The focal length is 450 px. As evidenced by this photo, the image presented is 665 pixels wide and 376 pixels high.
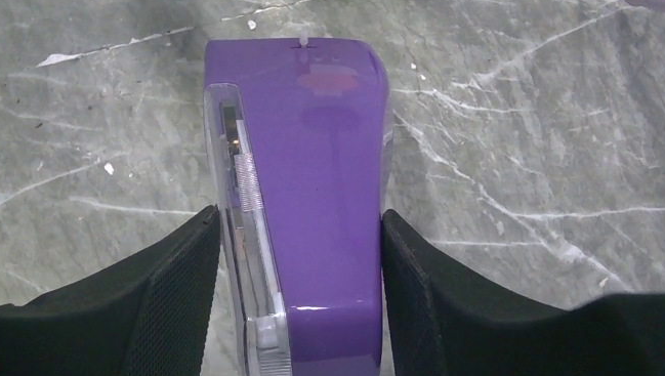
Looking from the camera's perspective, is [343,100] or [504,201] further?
[504,201]

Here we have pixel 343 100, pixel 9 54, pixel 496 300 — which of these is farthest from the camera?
pixel 9 54

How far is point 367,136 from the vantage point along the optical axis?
6.70 inches

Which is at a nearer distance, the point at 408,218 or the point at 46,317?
the point at 46,317

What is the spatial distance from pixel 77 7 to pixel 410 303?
1.062 ft

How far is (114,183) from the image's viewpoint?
29.9 cm

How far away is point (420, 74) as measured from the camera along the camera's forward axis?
325 millimetres

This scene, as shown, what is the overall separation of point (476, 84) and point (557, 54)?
0.227 ft

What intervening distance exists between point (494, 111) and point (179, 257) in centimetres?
28.4

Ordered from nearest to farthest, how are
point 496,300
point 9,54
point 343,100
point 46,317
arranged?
1. point 46,317
2. point 496,300
3. point 343,100
4. point 9,54

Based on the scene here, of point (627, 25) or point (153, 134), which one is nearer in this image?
point (153, 134)

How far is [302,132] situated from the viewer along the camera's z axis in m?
0.17

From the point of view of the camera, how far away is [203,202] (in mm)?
303

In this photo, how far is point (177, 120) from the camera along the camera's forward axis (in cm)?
30.5

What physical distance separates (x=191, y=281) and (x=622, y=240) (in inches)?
13.04

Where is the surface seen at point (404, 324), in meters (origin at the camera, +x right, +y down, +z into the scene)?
(0.017, 0.032, 0.109)

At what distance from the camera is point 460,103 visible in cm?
32.6

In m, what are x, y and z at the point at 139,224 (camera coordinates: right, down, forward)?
(-0.131, 0.025, 0.299)

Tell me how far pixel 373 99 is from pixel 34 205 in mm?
246

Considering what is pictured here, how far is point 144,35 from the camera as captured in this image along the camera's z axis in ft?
1.01

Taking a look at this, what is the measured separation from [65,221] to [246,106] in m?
0.19

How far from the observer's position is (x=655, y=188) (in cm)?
33.7

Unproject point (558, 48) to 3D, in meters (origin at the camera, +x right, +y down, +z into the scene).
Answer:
(0.172, -0.106, 0.337)
